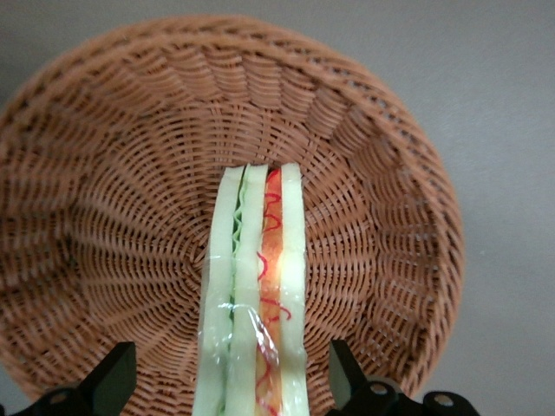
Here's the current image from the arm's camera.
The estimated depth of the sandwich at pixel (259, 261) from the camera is 0.163 m.
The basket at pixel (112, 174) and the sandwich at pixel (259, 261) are 0.126 m apart.
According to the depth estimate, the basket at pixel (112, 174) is 0.221 m from the camera.
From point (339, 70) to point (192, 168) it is 0.109 m.
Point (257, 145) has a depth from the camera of 0.215 m.
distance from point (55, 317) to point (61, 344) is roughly 0.019 m
